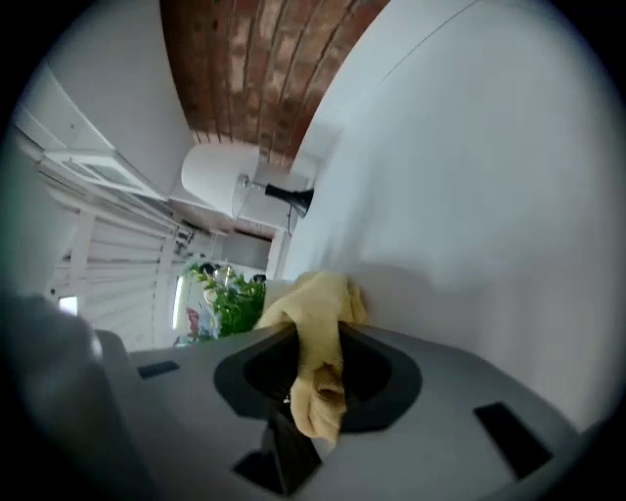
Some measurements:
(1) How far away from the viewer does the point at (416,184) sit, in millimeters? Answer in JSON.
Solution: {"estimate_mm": 108}
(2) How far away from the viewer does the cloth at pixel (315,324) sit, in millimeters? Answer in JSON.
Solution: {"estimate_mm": 95}
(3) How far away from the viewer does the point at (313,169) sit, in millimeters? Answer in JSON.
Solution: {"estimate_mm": 503}
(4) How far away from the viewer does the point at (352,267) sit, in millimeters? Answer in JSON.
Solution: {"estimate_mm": 170}
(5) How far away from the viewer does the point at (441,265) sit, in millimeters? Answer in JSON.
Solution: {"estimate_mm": 79}
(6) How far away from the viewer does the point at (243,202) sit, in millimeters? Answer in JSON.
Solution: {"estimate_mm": 459}
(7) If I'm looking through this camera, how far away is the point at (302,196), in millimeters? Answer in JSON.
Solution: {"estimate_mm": 425}
